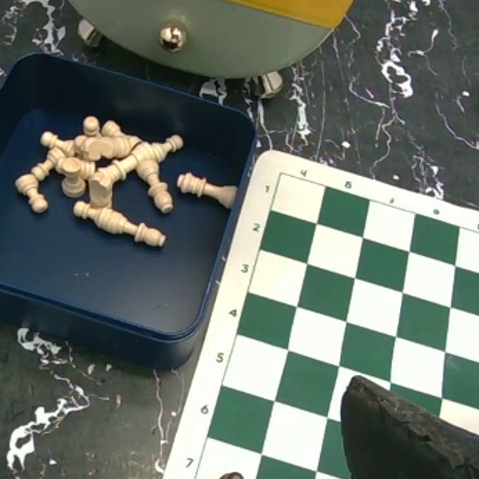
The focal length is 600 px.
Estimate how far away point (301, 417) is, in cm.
39.7
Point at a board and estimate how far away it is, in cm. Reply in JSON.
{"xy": [392, 287], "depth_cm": 44.3}
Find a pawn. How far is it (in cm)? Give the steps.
Location: (193, 186)
Opposite edges: (179, 179), (234, 198)
Span in the image = √((234 - 179)² + (198 - 179)²) = 58 px
Actual span ≈ 4.3 cm
Distance from the camera = focal length · actual span / span in the image = 600 · 4.3 / 58 = 44.5 cm
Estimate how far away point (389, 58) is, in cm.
53.8
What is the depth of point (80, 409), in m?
0.387
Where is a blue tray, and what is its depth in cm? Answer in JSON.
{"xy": [33, 269], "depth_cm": 42.1}
